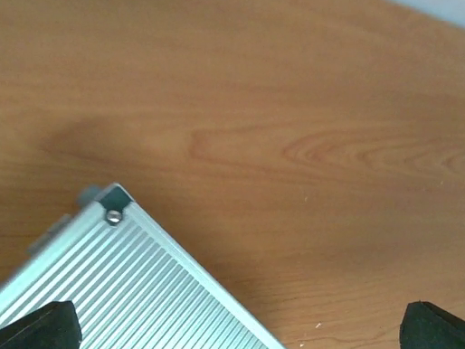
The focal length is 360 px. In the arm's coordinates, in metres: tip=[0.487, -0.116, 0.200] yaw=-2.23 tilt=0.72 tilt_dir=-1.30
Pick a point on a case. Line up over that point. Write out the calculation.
Case: at (132, 311)
Where the gripper would land: (142, 280)
Error right in the picture ~ -0.006 m
Error up in the picture ~ -0.017 m
Picture right, in the arm's axes = (cos(yaw), sin(yaw)) = (cos(-2.23), sin(-2.23)) = (-0.612, -0.790)
Picture up, in the arm's axes = (-sin(yaw), cos(yaw)) = (0.790, -0.612)
Move = error right * picture right + error up * picture up = -0.006 * (-0.612, -0.790) + (-0.017) * (0.790, -0.612) = (-0.010, 0.015) m
Goal = tip + move = (0.487, -0.116) + (-0.010, 0.015) = (0.477, -0.101) m
Length of the move = sqrt((-0.010)**2 + 0.015**2) = 0.018 m
Lined up already (within 0.02 m)? 0.018 < 0.02, so yes
